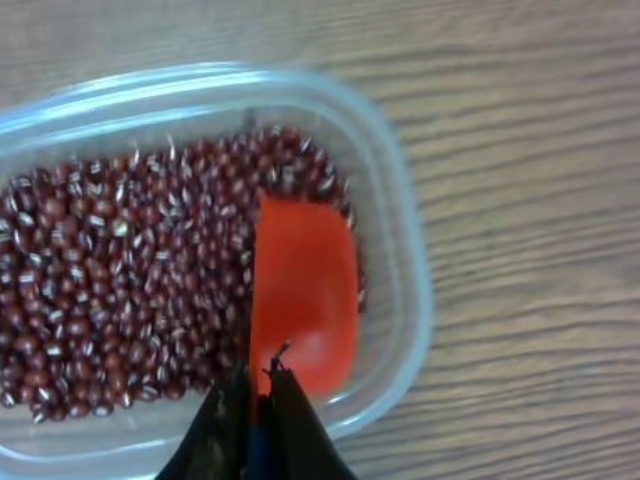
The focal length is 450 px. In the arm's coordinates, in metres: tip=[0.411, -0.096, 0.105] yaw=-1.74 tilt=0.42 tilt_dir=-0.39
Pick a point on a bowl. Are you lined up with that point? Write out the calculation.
Bowl: pixel (194, 102)
Where the gripper would land: (250, 314)
Offset right in the picture ~ -0.024 m
Offset up in the picture ~ 0.088 m
Picture right, in the arm's axes = (cos(yaw), sin(yaw)) = (cos(-1.74), sin(-1.74)) = (-0.168, -0.986)
Picture up, in the arm's axes = (-sin(yaw), cos(yaw)) = (0.986, -0.168)
Move = offset right * picture right + offset up * picture up = -0.024 * (-0.168, -0.986) + 0.088 * (0.986, -0.168) = (0.091, 0.009) m
Target = tip + move = (0.411, -0.096) + (0.091, 0.009) = (0.502, -0.087) m
Length of the move = sqrt(0.091**2 + 0.009**2) = 0.091 m
Lined up (within 0.02 m)? 0.091 >= 0.02, so no
